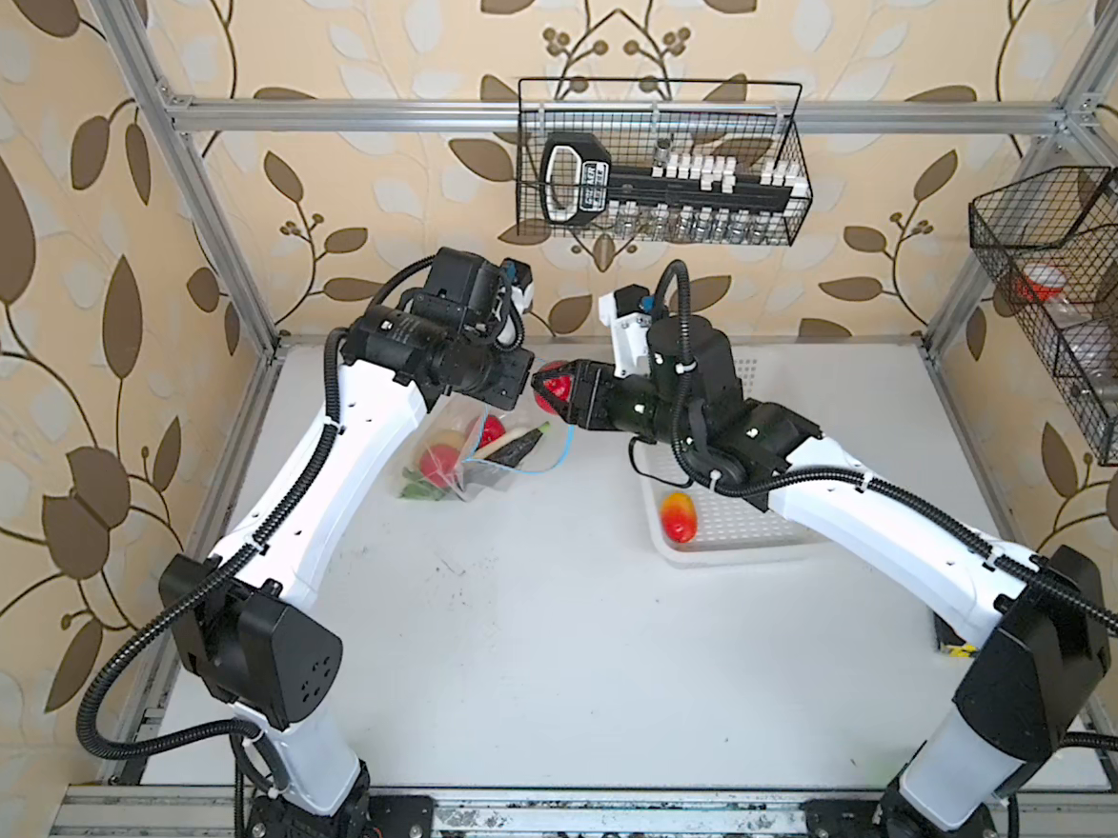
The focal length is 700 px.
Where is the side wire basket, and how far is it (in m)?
(1112, 288), 0.820 m
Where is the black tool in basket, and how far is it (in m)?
(680, 198), 0.844 m
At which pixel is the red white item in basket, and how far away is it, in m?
(1044, 281), 0.817 m
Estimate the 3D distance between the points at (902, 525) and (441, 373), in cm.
36.1
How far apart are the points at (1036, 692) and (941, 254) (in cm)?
86.9
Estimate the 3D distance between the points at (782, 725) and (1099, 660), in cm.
45.3
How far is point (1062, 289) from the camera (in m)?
0.827
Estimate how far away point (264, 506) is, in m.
0.476
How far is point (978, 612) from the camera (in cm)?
45.5
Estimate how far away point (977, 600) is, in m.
0.457
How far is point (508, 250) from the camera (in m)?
1.112
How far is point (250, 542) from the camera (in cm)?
44.9
